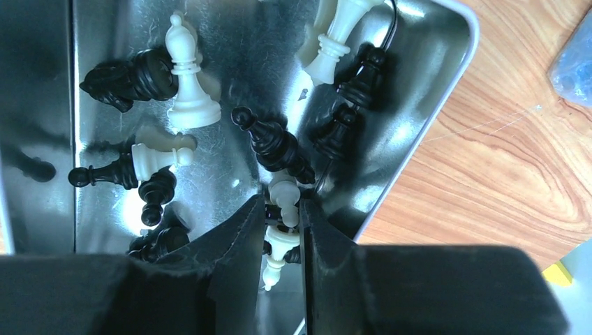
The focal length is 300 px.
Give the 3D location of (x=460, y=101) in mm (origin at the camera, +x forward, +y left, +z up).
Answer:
(157, -88, 34)

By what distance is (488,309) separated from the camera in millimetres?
30

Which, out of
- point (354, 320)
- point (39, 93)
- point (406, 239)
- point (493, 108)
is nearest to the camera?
point (354, 320)

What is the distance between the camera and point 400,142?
0.348 feet

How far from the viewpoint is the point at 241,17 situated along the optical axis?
11.0 cm

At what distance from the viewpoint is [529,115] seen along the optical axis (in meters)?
0.17

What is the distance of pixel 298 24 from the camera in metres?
0.12

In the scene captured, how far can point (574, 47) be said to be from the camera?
0.14m

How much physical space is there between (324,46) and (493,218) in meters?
0.20

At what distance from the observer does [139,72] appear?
0.10m

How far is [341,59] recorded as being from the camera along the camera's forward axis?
12.5 centimetres

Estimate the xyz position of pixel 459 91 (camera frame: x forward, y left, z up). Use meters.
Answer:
(0.153, -0.086, 0.038)

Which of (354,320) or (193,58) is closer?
(354,320)

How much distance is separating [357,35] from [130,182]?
0.11 meters

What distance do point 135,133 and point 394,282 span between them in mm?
123

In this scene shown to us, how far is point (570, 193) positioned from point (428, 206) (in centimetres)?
12.6

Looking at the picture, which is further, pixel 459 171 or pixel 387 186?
pixel 459 171

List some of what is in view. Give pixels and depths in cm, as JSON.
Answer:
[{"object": "tin", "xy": [457, 42], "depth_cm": 8.7}]
